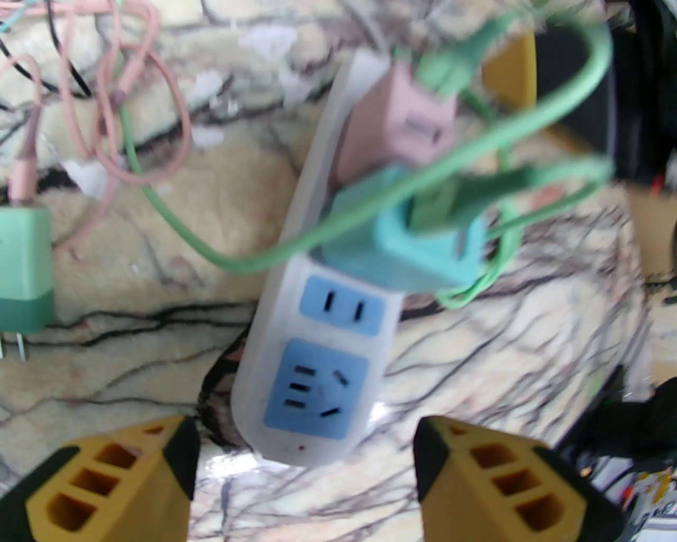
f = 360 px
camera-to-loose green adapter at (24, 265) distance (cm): 9.0
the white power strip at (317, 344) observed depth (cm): 12.3
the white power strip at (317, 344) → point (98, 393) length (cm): 9.3
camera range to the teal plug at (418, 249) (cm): 8.8
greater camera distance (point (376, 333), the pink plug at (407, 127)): point (376, 333)
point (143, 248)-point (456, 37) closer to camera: point (143, 248)
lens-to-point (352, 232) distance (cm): 9.6
